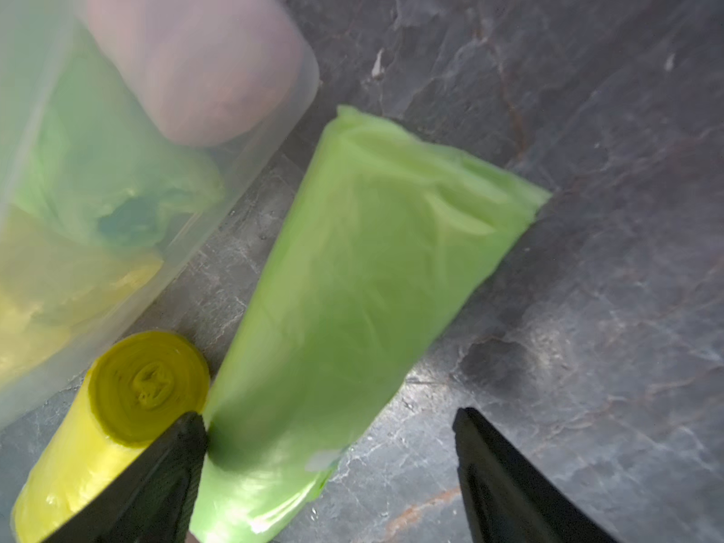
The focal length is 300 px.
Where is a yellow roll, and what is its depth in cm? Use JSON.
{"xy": [148, 379], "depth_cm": 12.9}
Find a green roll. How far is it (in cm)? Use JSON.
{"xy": [90, 161], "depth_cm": 8.3}
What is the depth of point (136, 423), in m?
0.116
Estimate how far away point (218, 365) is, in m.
0.152
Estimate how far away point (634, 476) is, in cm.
9.8
